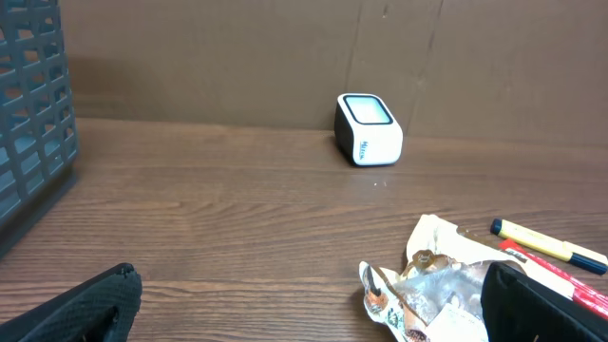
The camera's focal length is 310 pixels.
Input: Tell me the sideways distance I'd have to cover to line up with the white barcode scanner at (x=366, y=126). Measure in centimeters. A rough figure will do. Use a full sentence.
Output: Taken left-right from the claw, the white barcode scanner at (x=366, y=126) is located 10 centimeters to the right.
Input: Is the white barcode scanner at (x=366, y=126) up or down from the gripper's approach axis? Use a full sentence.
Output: To aim directly at the white barcode scanner at (x=366, y=126), the end effector must shift, in its own frame, down.
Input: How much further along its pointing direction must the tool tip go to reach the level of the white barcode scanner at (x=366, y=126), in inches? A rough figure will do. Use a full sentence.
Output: For the fingertips to be even with the white barcode scanner at (x=366, y=126), the arm must advance 16 inches.
